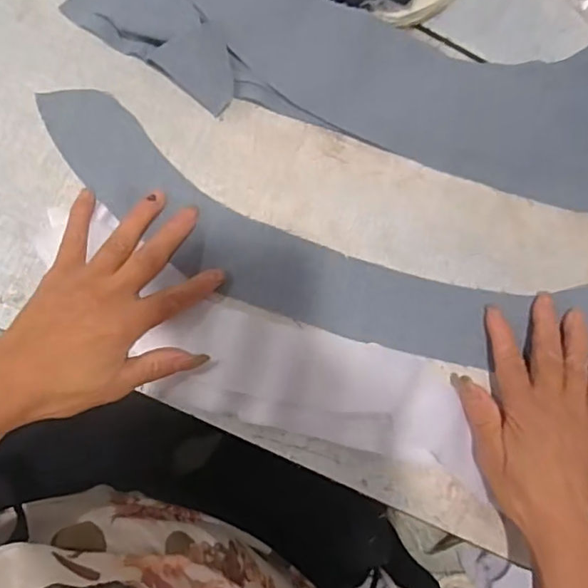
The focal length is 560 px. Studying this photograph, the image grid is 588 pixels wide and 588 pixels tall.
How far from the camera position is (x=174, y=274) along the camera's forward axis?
1.237 feet

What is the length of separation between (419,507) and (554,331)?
0.16 metres

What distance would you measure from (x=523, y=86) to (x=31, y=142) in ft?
1.19

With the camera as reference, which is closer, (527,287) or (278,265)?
(278,265)

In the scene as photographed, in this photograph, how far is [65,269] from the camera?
0.34 meters

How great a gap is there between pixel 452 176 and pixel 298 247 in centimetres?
13.7

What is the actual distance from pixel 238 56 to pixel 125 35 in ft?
0.26

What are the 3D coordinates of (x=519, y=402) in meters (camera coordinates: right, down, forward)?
(0.151, 0.074, 0.403)

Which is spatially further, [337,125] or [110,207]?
[337,125]

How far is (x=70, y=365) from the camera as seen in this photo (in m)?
0.32

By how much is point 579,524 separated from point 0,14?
511 millimetres

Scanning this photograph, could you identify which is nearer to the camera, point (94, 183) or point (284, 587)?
point (94, 183)

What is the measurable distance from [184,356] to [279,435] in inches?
3.39

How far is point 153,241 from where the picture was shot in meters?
0.36

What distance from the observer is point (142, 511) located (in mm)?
401

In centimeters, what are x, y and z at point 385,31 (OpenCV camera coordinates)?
(6.4, -19.0, 41.8)

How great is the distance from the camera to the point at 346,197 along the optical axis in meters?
0.42

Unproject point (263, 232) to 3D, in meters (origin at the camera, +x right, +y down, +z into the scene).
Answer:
(-0.024, -0.043, 0.393)

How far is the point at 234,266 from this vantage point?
388 mm

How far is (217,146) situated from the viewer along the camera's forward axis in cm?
39.8

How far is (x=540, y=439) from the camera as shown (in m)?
0.39
